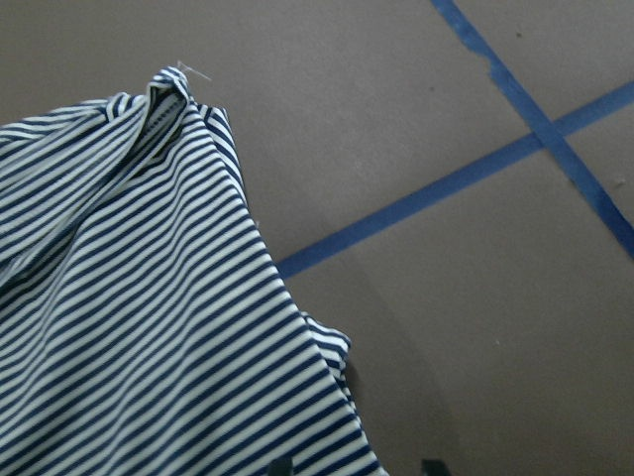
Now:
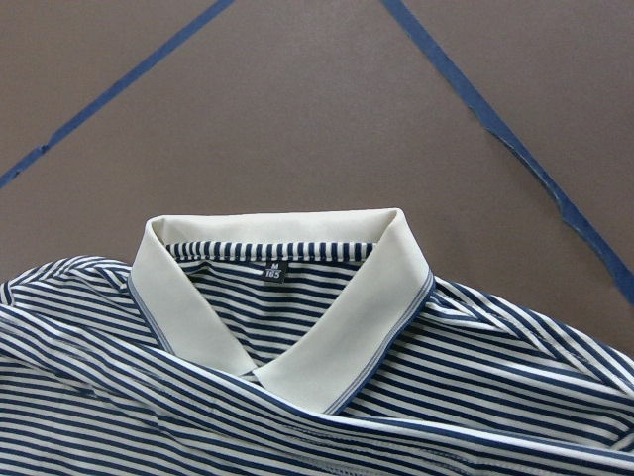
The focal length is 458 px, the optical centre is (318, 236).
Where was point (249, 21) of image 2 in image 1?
[426, 258]
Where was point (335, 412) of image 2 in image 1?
out of view
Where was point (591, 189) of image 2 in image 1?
out of view
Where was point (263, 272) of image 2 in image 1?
out of view
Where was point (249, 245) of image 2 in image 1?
out of view
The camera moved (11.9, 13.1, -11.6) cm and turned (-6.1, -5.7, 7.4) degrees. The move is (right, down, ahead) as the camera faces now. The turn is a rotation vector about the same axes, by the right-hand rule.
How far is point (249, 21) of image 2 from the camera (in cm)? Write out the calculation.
Match in image 1: (426, 258)
Lens distortion: small
Corrected for the turn = (426, 258) rotated by (6.1, 5.7, -7.4) degrees = (474, 192)
Parallax in x = 474 - 249 = 225 px
Pixels from centre = 474 - 318 = 156 px
Depth = (focal length * move right - pixels from centre * move ahead) / parallax = (458 * 11.9 - 156 * (-11.6)) / 225 = (5450.2 - (-1809.6)) / 225 = 7259.8 / 225 = 32.3 cm
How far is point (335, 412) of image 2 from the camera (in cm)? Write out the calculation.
Match in image 1: out of view, so can't triangulate
Depth ≈ 23.9 cm
